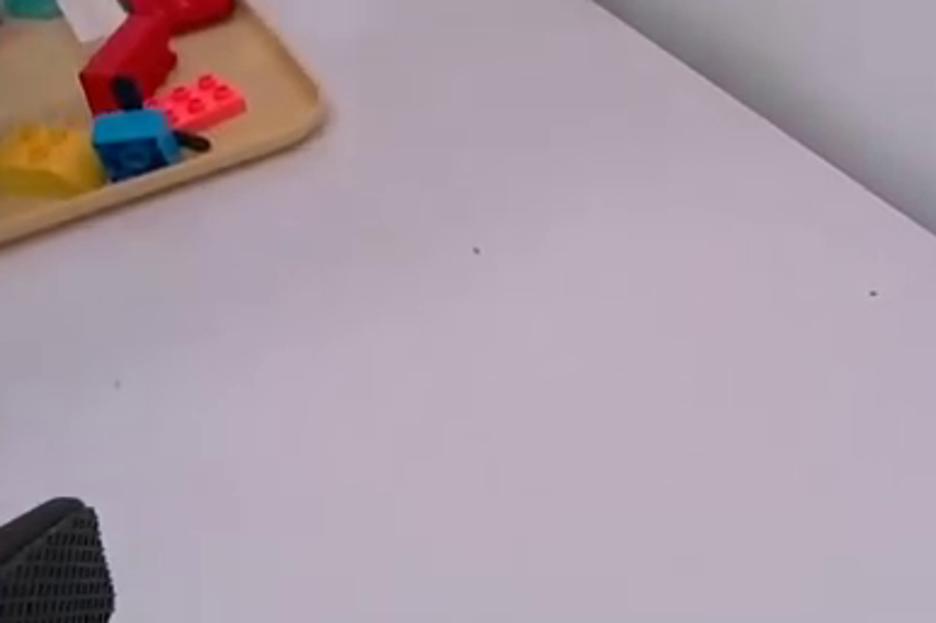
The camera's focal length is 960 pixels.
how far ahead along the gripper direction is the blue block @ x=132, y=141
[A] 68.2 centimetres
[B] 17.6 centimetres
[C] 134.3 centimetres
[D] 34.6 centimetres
D

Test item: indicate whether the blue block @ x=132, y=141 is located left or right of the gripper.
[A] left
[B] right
A

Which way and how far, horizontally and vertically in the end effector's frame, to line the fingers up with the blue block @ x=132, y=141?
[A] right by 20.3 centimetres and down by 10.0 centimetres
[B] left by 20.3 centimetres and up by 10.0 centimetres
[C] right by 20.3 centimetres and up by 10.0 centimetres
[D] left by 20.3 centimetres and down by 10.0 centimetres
D

